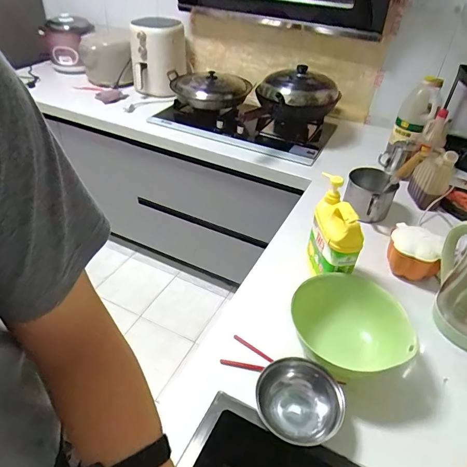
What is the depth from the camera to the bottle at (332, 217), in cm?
79.9
